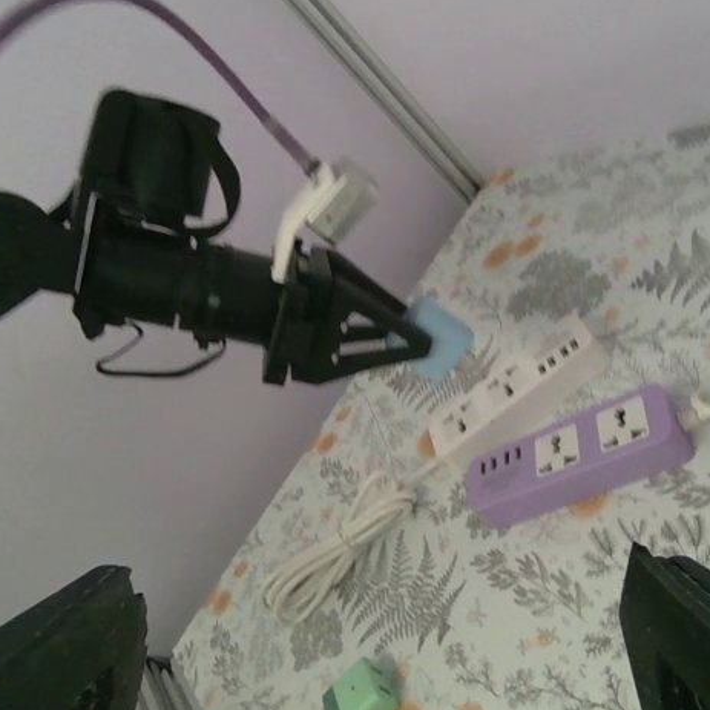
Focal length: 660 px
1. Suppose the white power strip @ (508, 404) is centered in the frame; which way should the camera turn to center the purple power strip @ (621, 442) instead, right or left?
right
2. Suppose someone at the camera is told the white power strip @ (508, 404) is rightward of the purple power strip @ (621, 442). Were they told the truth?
no
